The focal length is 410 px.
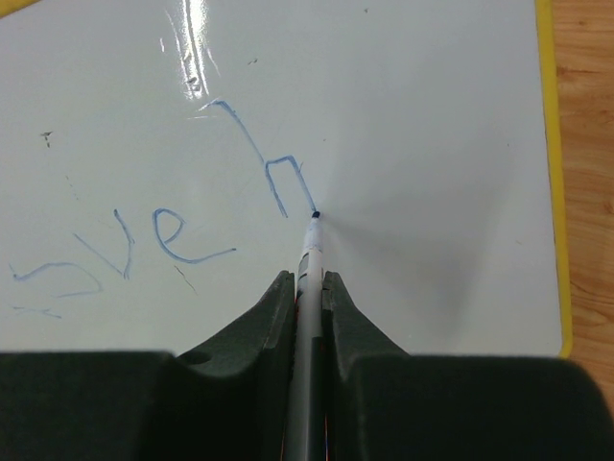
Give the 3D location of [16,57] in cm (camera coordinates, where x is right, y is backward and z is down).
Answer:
(-11.4, -16.6, -6.8)

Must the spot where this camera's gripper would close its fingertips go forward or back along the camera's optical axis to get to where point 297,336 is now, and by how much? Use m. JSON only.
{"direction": "back", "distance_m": 0.047}

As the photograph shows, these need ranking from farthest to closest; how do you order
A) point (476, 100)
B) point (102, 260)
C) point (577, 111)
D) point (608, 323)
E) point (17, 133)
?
1. point (577, 111)
2. point (608, 323)
3. point (102, 260)
4. point (17, 133)
5. point (476, 100)

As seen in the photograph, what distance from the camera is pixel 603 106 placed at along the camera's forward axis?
307mm

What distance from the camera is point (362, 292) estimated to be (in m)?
0.206

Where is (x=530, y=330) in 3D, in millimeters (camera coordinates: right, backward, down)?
(117, -209, 52)

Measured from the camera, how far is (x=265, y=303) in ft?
0.363

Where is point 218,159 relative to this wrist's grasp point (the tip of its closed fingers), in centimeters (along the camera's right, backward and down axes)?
(-4.0, -3.0, -4.9)

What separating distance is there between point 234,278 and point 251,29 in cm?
11.7

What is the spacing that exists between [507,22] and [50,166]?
0.645 ft

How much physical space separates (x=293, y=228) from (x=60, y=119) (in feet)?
0.354

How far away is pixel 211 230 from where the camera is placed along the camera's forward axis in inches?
7.81

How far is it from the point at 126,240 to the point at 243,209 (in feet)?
0.207

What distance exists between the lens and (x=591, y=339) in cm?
26.3

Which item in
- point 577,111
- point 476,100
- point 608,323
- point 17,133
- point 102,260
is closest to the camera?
point 476,100

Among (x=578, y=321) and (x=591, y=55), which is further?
(x=591, y=55)

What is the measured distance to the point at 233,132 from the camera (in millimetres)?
172

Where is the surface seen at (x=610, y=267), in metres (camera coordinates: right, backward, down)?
(0.210, -0.272, 0.026)

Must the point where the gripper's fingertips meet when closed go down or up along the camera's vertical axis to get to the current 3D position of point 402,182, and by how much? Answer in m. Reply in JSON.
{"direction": "up", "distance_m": 0.039}

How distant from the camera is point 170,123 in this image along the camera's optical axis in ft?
0.568

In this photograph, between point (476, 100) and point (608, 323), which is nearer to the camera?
point (476, 100)

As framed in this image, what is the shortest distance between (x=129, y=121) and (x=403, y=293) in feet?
0.483

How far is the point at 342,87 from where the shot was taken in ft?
0.520

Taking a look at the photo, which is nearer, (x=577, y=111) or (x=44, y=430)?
(x=44, y=430)

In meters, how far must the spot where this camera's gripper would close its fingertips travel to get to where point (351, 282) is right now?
0.058

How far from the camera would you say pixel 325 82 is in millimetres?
159

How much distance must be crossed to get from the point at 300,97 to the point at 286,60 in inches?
0.58
